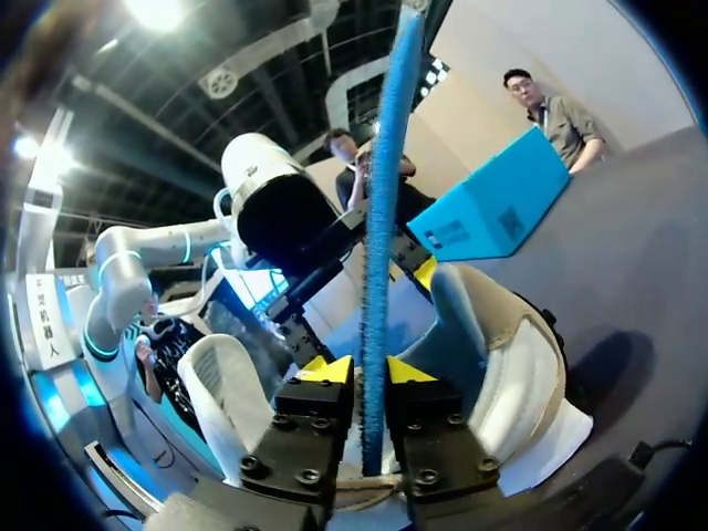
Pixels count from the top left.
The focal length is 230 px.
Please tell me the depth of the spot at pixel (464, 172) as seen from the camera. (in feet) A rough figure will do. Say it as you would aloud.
Seven feet.
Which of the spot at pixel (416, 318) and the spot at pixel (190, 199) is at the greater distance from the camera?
The spot at pixel (190, 199).
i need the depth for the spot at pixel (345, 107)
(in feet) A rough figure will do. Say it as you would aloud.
Fourteen feet.
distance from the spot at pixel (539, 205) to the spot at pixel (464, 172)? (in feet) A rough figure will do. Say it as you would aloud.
Seven feet.
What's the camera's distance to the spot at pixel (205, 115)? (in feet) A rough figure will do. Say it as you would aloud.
Eight feet.
